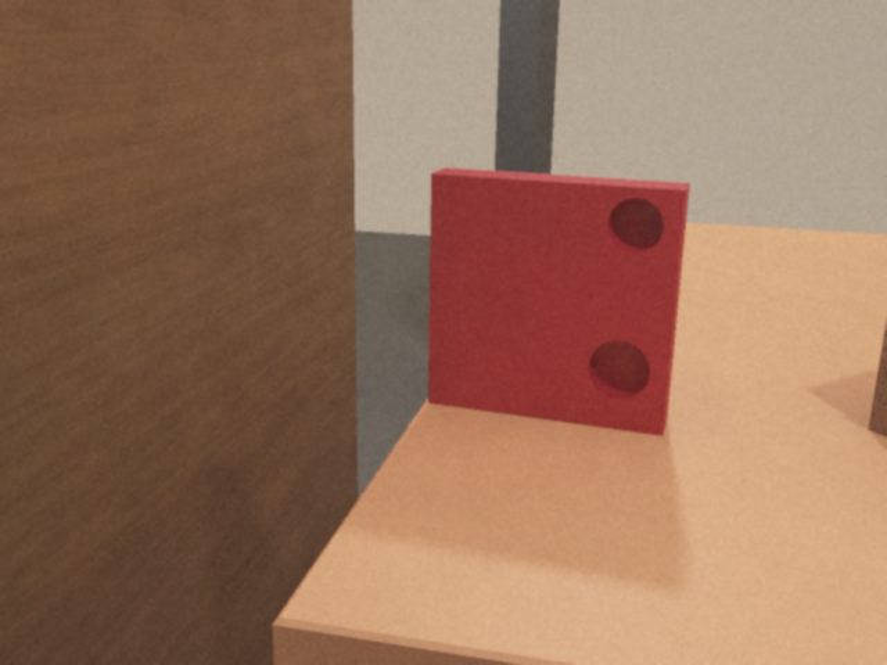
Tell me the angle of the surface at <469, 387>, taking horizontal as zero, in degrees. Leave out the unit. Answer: 90
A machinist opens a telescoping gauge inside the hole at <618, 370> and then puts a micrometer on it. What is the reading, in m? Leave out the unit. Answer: 0.031
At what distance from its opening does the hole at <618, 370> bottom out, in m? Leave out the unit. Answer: 0.013
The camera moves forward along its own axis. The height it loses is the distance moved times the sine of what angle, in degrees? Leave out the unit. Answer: 18
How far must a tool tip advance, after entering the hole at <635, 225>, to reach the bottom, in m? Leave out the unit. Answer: 0.015
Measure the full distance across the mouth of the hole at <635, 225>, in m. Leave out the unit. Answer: 0.027
